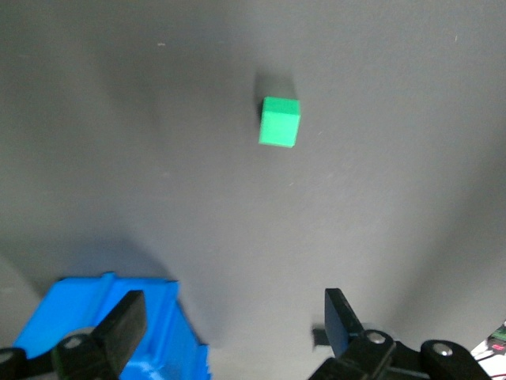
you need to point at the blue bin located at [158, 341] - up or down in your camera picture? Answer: Down from the camera's view.
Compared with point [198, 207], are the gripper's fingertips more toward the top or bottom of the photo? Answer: The gripper's fingertips are closer to the bottom edge than point [198, 207].
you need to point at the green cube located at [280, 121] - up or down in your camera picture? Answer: Up from the camera's view.
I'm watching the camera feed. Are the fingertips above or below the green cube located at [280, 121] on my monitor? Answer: The fingertips appear below the green cube located at [280, 121] in the shot.
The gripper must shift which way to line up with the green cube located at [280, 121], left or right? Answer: I'd say right.
